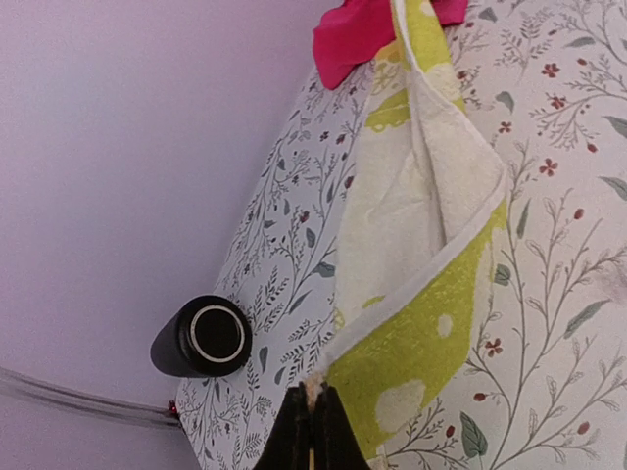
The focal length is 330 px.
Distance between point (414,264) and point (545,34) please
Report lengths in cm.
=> 24.2cm
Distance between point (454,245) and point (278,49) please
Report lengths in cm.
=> 50.6cm
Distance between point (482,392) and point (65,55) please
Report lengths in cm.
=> 62.8cm
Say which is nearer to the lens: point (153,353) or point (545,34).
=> point (545,34)
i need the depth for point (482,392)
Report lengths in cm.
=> 17.6cm
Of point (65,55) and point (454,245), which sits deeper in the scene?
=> point (65,55)
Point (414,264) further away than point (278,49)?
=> no
